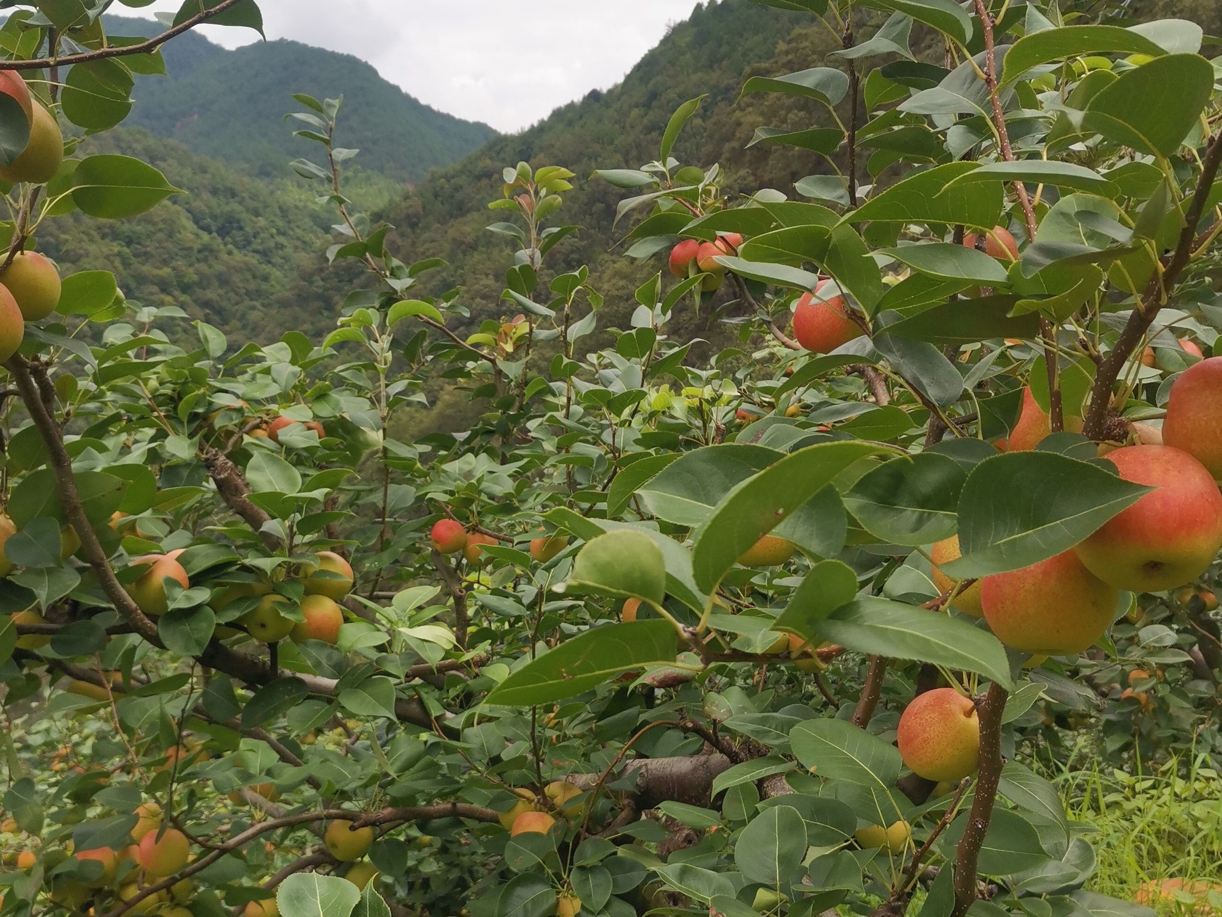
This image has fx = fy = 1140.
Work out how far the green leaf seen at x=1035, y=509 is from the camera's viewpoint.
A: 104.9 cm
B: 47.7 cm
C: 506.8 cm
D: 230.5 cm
B
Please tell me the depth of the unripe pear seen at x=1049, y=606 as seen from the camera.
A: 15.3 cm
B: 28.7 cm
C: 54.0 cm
C
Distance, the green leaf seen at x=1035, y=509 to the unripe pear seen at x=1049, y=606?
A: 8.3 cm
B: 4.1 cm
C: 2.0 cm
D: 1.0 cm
A
